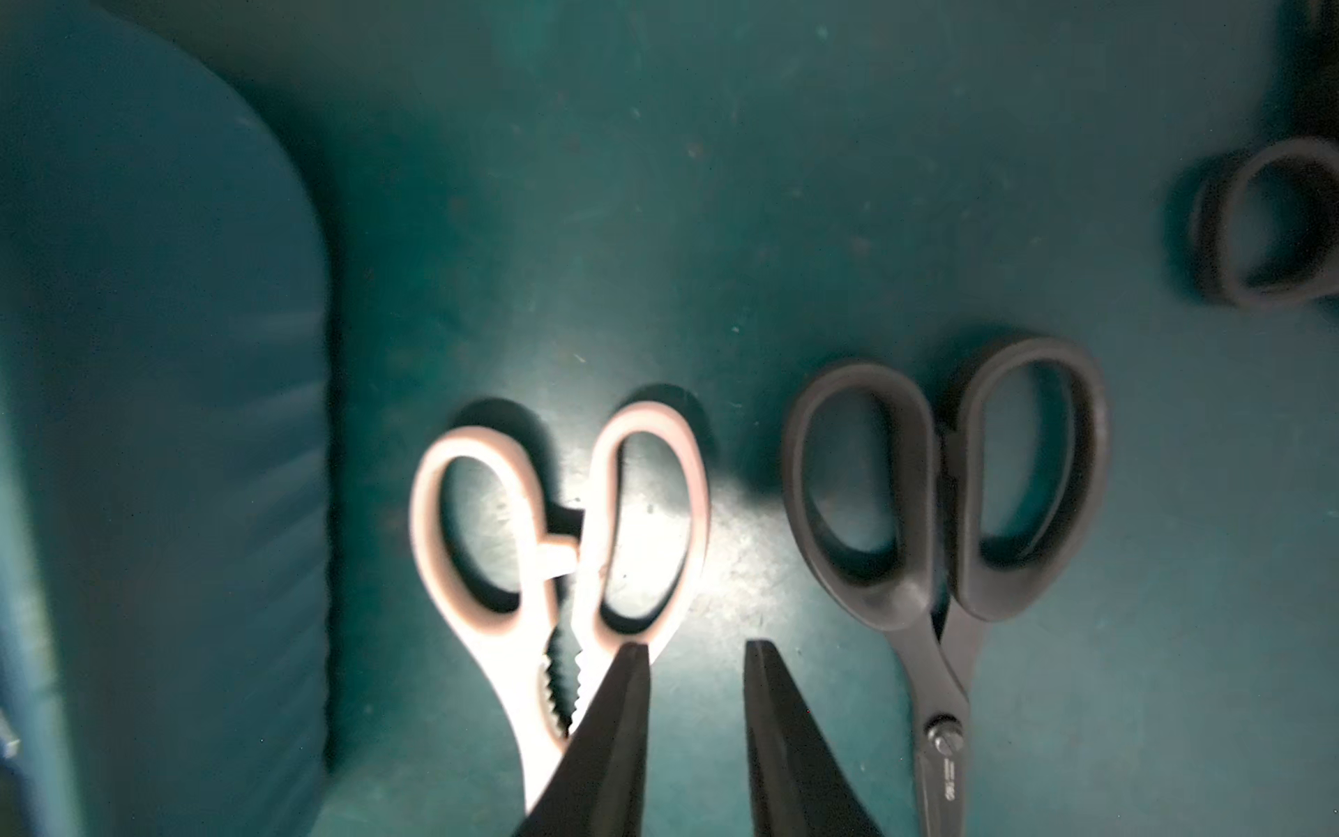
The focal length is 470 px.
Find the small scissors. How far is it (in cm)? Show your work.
Location: (504, 640)
Endpoints: (457, 635), (708, 522)
Span in the image = sqrt((708 - 457)^2 + (635 - 522)^2) = 275 px
True span: about 7.4 cm
Distance = focal length * true span / span in the image = 470 * 7.4 / 275 = 12.6 cm
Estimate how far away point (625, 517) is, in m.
0.125
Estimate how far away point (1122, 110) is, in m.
0.096
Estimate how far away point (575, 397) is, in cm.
11.8
